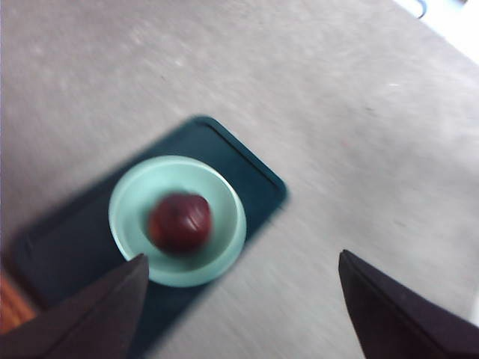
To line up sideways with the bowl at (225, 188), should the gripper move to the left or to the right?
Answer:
left
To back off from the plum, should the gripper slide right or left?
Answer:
right
